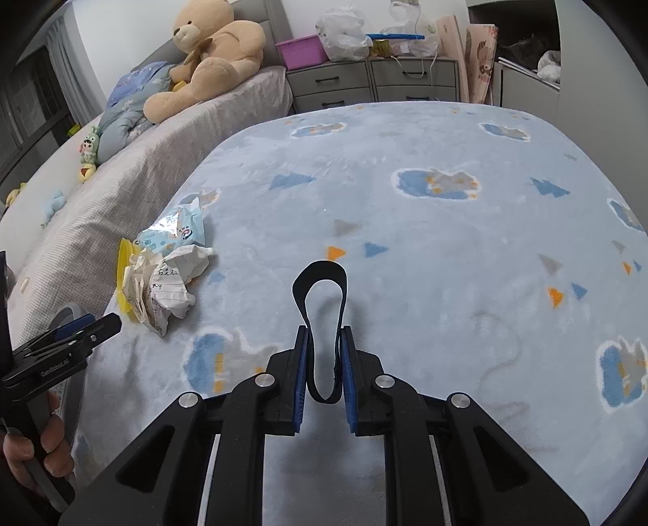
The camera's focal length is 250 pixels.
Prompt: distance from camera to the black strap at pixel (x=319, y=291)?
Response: 16.7 cm.

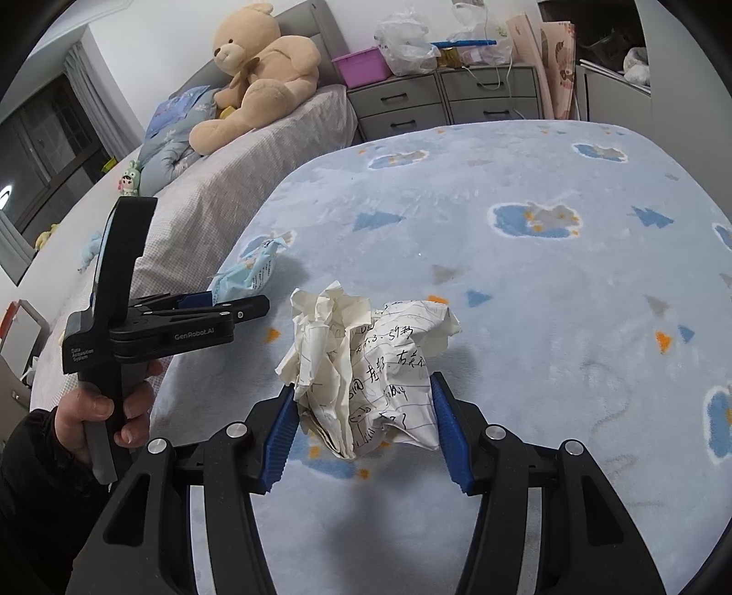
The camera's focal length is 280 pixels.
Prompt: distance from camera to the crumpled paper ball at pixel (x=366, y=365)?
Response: 9.9 cm.

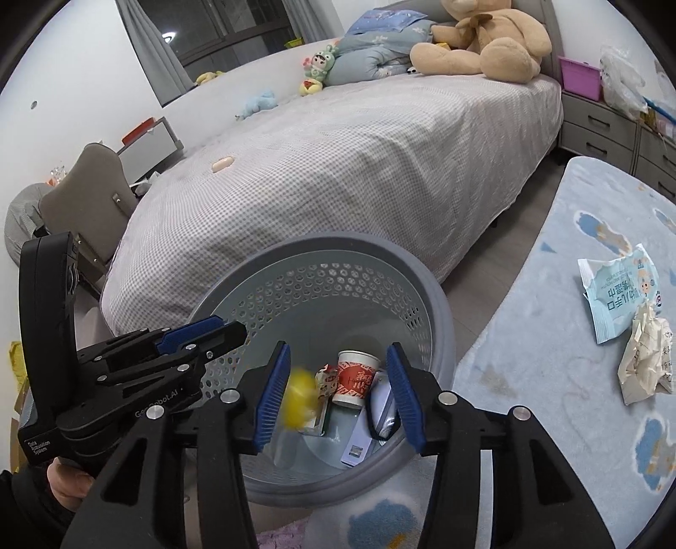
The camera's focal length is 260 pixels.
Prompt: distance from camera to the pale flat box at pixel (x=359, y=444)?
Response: 30.9 cm.

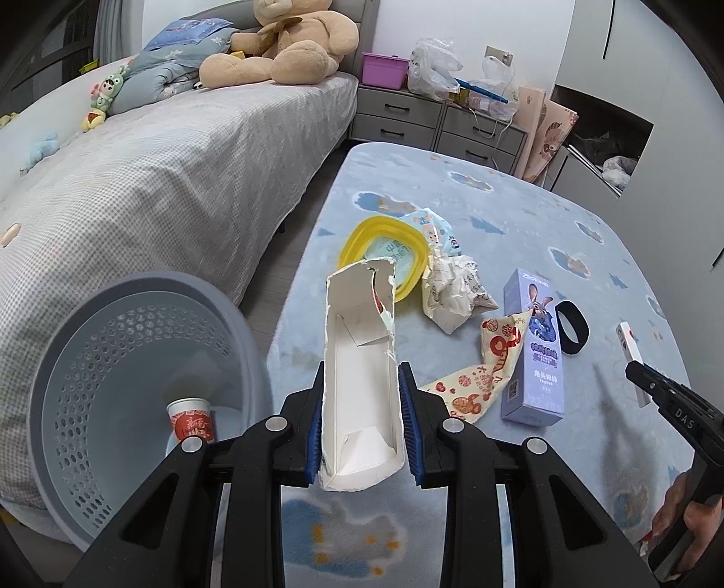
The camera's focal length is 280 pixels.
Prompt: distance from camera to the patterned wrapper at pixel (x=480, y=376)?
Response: 19.3 cm.

